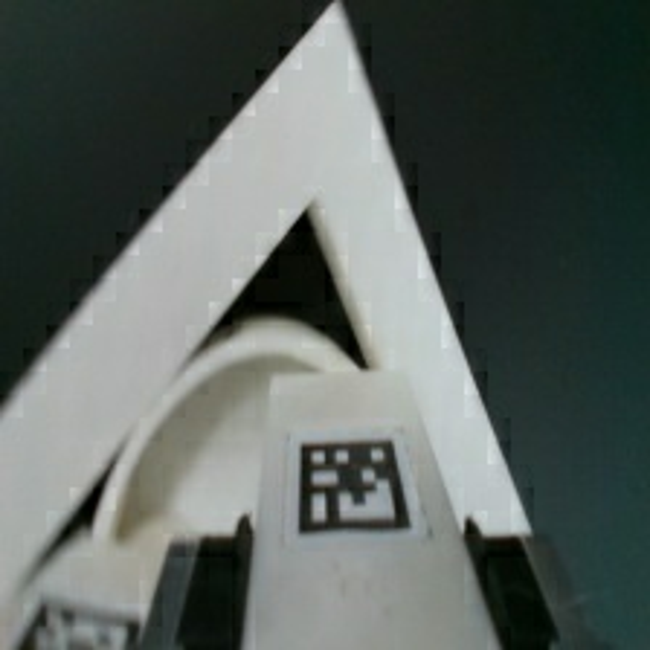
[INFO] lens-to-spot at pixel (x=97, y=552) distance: 4.9 inches
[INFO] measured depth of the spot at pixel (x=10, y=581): 4.3 inches
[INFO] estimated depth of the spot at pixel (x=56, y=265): 5.3 inches
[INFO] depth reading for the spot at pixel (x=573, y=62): 6.3 inches
